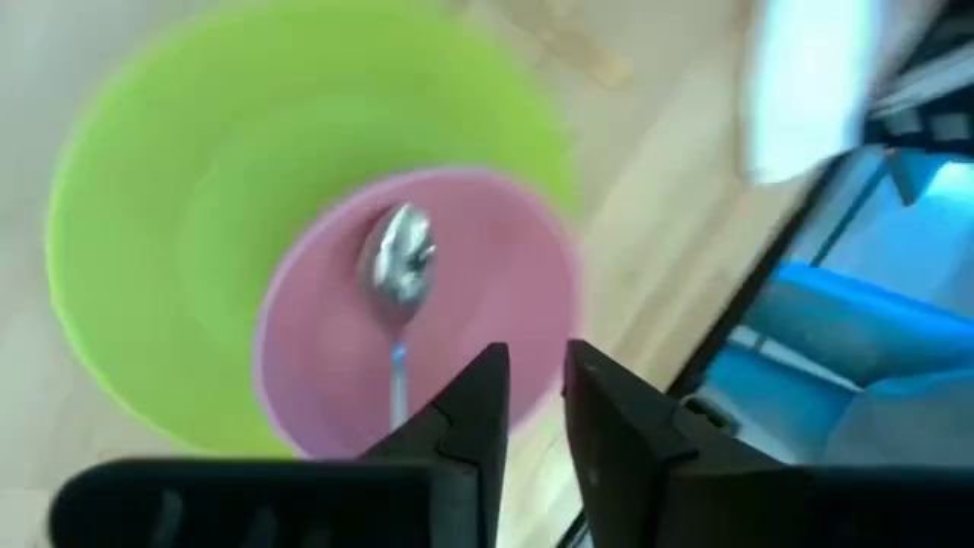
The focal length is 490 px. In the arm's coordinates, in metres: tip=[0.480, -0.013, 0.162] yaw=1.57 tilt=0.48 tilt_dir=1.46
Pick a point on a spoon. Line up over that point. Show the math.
Spoon: pixel (401, 253)
Going straight down, the gripper lands at: (369, 211)
Error right in the picture ≈ 0.014 m
Error up in the picture ≈ -0.024 m
Picture right, in the arm's axes = (cos(yaw), sin(yaw)) = (cos(1.57), sin(1.57)) = (0.001, 1.000)
Picture up, in the arm's axes = (-sin(yaw), cos(yaw)) = (-1.000, 0.001)
Move = error right * picture right + error up * picture up = 0.014 * (0.001, 1.000) + (-0.024) * (-1.000, 0.001) = (0.024, 0.014) m
Goal = tip + move = (0.480, -0.013) + (0.024, 0.014) = (0.504, 0.001) m
Length of the move = sqrt(0.024^2 + 0.014^2) = 0.028 m
Lined up before moving (within 0.02 m)? 0.028 >= 0.02, so no
